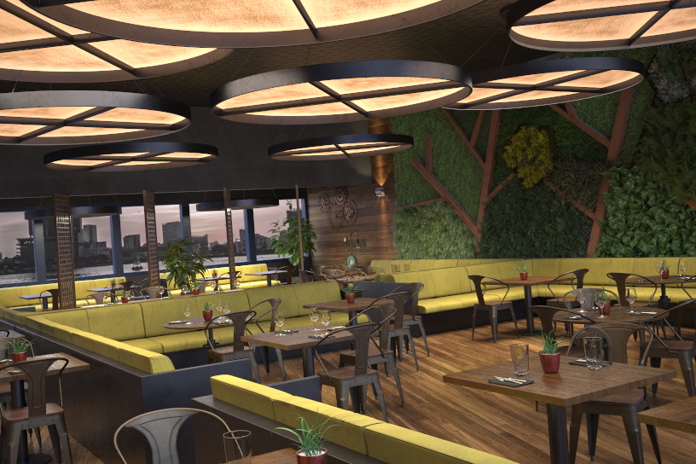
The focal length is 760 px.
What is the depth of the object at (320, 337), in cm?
643.5
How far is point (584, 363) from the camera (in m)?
4.452
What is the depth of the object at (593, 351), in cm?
429.7
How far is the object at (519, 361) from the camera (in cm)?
427.5
